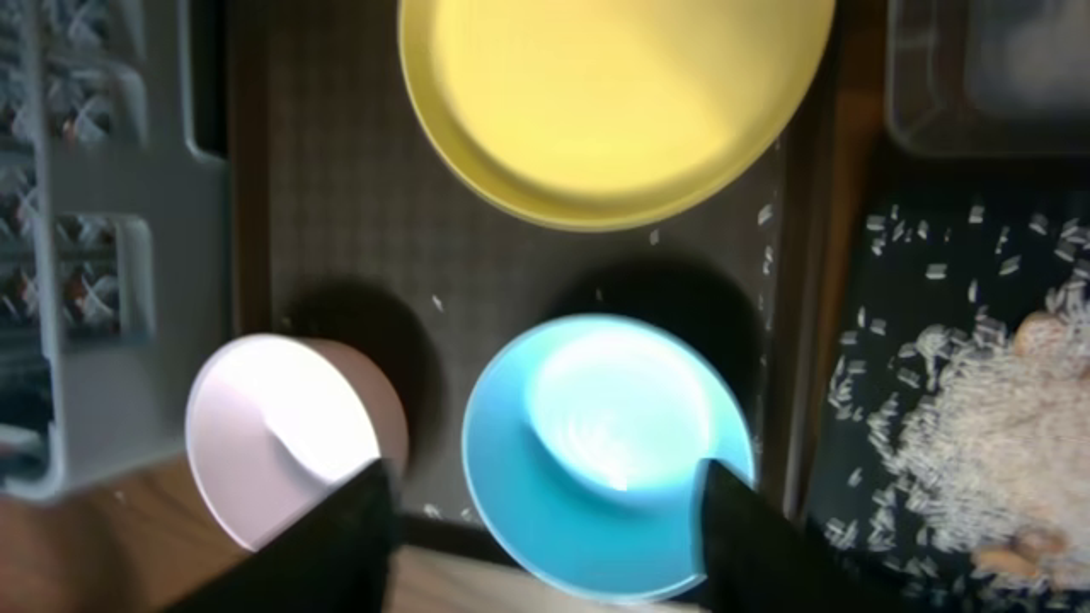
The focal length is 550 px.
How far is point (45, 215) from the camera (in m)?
0.234
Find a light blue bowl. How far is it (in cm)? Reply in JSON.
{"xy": [581, 462], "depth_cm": 27.5}
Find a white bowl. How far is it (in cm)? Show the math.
Position in the image: (293, 414)
Opposite edges: (193, 471), (381, 375)
Span in the image = sqrt((381 - 193)**2 + (471 - 375)**2) = 211 px
Physical span ~ 11.5 cm
Depth = focal length * physical span / span in the image = 550 * 11.5 / 211 = 30.0 cm
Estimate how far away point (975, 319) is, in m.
0.220
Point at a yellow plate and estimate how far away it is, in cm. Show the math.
Position in the image: (603, 104)
Opposite edges: (419, 115), (789, 115)
Span in the image = 789 - 419 = 370 px
Physical span ~ 16.3 cm
Depth = focal length * physical span / span in the image = 550 * 16.3 / 370 = 24.2 cm
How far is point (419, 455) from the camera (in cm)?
30.3
